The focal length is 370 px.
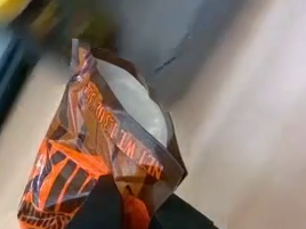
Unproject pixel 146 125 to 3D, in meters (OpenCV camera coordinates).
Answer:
(-0.002, 0.003, 0.098)

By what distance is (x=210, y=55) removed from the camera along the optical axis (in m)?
0.260

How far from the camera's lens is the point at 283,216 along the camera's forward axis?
22.9cm

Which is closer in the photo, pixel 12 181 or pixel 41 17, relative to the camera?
pixel 41 17

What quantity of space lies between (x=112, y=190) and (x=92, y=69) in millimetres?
40

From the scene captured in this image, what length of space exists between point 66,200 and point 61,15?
0.138 metres

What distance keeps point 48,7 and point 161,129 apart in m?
0.136

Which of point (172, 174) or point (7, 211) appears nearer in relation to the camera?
point (172, 174)

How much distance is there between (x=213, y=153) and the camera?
0.248 m

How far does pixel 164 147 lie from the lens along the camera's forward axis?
91 millimetres

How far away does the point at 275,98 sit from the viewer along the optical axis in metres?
0.243

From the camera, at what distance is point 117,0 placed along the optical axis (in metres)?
0.290

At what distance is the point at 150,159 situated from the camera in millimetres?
87

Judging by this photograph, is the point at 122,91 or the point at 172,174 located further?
the point at 122,91

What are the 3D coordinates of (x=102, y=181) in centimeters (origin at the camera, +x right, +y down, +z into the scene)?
(-1.4, 1.8, 9.9)

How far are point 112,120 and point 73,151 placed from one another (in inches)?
0.92

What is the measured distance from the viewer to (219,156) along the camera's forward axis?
246 millimetres
